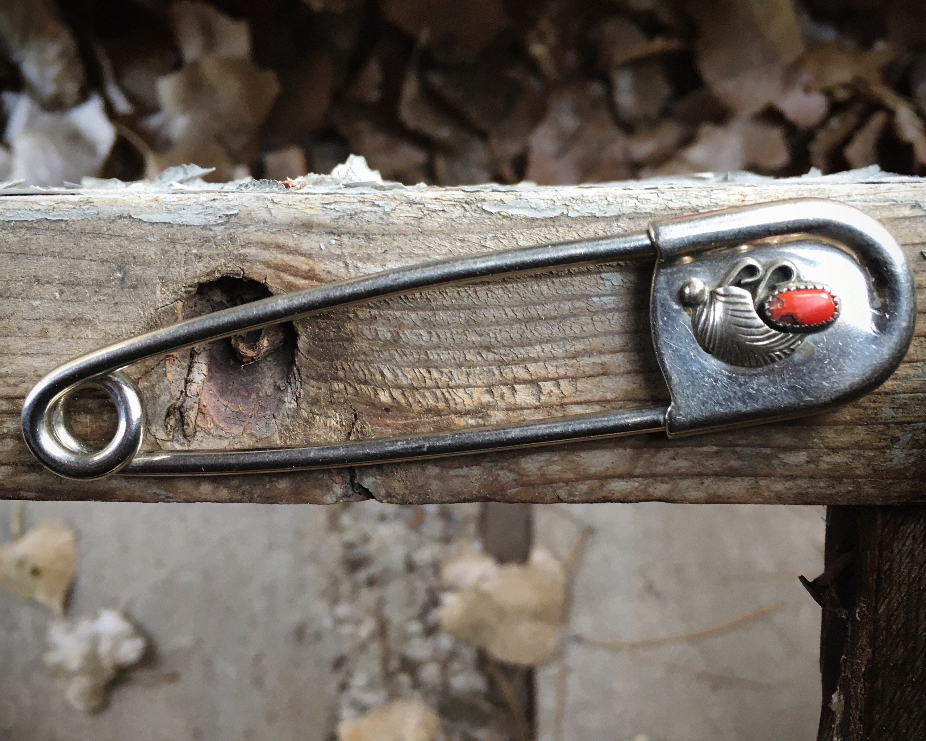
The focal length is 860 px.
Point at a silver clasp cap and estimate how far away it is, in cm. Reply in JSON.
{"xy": [786, 277], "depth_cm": 10.0}
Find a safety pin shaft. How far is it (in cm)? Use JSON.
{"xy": [291, 307], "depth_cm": 10.4}
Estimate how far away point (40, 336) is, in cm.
11.0
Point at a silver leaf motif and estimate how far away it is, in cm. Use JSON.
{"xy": [740, 330], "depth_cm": 10.1}
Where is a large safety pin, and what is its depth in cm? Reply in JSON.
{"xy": [690, 322], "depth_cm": 10.3}
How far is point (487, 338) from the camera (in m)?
0.109
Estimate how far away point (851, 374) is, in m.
0.100
